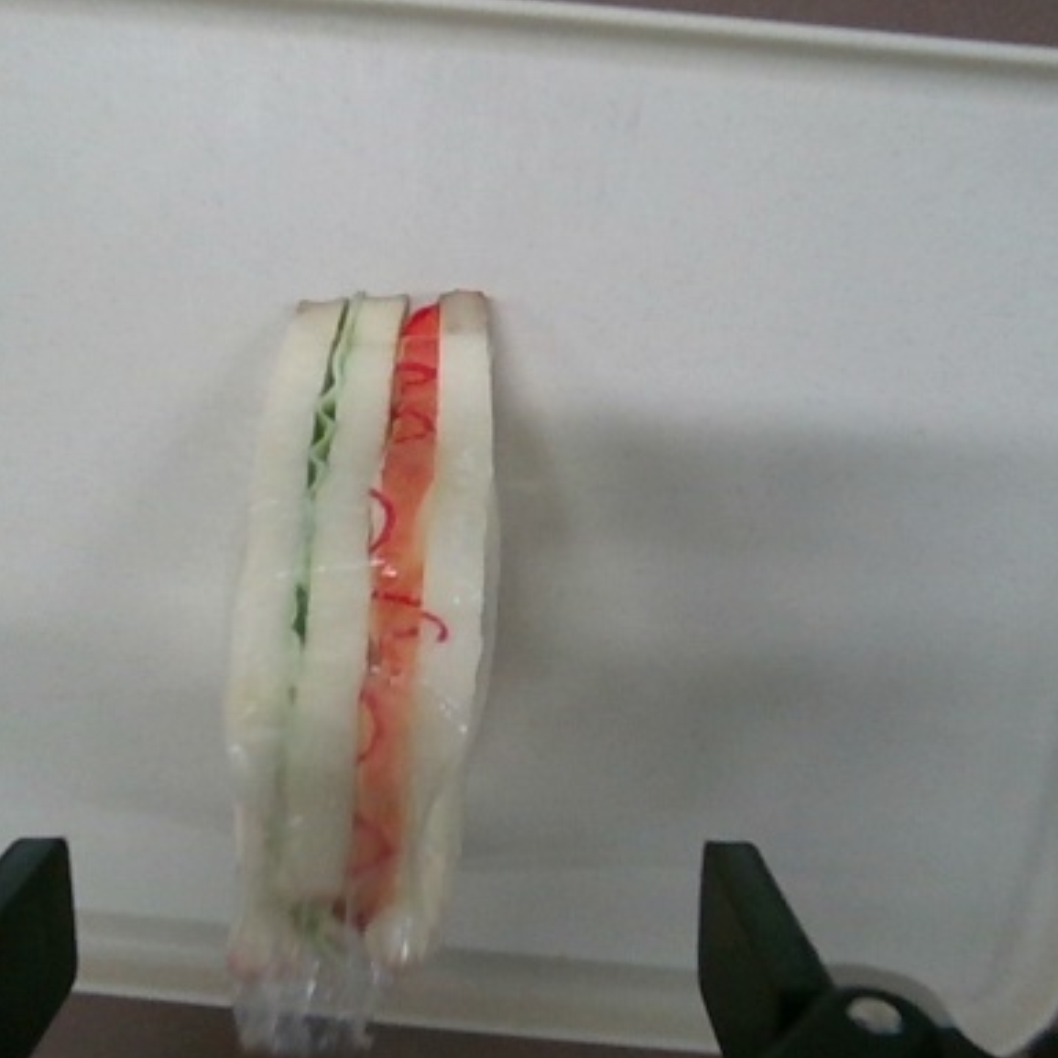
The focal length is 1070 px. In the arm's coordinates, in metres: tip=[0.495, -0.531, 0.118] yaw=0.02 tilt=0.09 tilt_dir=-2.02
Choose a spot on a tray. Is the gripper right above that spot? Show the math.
Tray: at (908, 391)
Spot straight below the gripper: (411, 773)
Offset right in the picture ≈ 0.115 m
Offset up in the picture ≈ 0.055 m
Picture right, in the arm's axes = (cos(yaw), sin(yaw)) = (cos(0.02), sin(0.02)) = (1.000, 0.020)
Picture up, in the arm's axes = (-sin(yaw), cos(yaw)) = (-0.020, 1.000)
Move = offset right × picture right + offset up × picture up = 0.115 × (1.000, 0.020) + 0.055 × (-0.020, 1.000) = (0.114, 0.057) m
Target = tip + move = (0.495, -0.531) + (0.114, 0.057) = (0.609, -0.474) m
Length of the move = √(0.114² + 0.057²) = 0.127 m
Lined up (within 0.02 m)? 0.127 ≥ 0.02, so no
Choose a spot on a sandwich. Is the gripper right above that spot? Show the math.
Sandwich: at (353, 666)
Spot straight below the gripper: (411, 773)
Offset right in the picture ≈ -0.010 m
Offset up in the picture ≈ 0.017 m
Picture right, in the arm's axes = (cos(yaw), sin(yaw)) = (cos(0.02), sin(0.02)) = (1.000, 0.020)
Picture up, in the arm's axes = (-sin(yaw), cos(yaw)) = (-0.020, 1.000)
Move = offset right × picture right + offset up × picture up = -0.010 × (1.000, 0.020) + 0.017 × (-0.020, 1.000) = (-0.010, 0.017) m
Target = tip + move = (0.495, -0.531) + (-0.010, 0.017) = (0.485, -0.514) m
Length of the move = √((-0.010)² + 0.017²) = 0.01972 m
Lined up (within 0.02 m)? 0.01972 < 0.02, so yes
